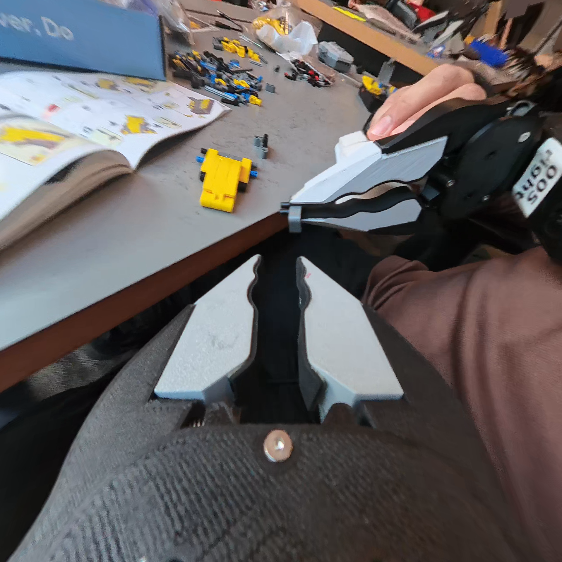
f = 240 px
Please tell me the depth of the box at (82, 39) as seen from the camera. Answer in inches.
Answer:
9.1 inches
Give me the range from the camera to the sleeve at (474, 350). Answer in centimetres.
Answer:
14.5 centimetres
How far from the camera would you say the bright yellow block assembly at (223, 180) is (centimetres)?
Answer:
19.0 centimetres
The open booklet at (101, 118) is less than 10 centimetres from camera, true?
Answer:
no
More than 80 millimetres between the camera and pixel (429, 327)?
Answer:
yes
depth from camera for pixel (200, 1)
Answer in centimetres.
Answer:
61.9 centimetres
